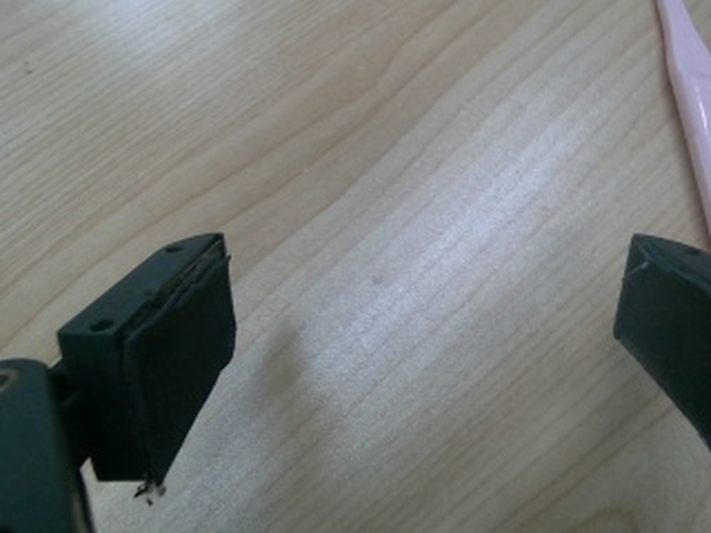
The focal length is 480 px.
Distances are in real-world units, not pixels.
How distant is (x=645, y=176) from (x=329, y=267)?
8.8cm

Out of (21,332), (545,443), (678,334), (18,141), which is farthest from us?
(18,141)

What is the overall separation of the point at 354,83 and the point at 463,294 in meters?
0.075

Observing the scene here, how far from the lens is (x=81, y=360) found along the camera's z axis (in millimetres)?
68

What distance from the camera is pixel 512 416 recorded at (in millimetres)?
107

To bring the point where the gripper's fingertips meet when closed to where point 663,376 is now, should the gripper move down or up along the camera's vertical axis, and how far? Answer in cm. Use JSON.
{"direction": "down", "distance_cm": 1.8}

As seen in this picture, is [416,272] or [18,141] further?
[18,141]

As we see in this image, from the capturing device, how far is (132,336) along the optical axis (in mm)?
68

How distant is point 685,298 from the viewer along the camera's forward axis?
0.075m

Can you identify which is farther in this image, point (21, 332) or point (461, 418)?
point (21, 332)

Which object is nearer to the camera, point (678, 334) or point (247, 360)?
point (678, 334)

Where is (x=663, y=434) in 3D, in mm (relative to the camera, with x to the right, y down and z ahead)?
(68, 37, 101)

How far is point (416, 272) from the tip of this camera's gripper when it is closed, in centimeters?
1.3

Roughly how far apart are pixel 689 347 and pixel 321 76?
12.4 cm

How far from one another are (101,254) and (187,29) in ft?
0.271

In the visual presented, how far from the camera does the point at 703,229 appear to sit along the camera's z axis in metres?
0.117

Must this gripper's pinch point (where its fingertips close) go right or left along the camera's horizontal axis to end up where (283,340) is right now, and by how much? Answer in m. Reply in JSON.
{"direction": "left", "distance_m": 0.037}

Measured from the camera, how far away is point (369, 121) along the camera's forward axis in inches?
5.61

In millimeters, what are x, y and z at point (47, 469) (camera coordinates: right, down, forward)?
(-33, 22, 54)

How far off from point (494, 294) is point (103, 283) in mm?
103

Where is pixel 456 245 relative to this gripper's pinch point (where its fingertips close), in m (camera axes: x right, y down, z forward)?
(0.007, -0.008, 0.014)

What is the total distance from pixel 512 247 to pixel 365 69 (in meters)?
0.073

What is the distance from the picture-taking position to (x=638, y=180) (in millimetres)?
124

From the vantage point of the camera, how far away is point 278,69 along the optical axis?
0.154m

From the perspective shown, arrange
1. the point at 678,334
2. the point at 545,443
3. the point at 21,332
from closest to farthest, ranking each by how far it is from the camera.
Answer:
1. the point at 678,334
2. the point at 545,443
3. the point at 21,332

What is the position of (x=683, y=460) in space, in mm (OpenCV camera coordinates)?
(71, 42, 98)

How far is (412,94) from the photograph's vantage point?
0.144m
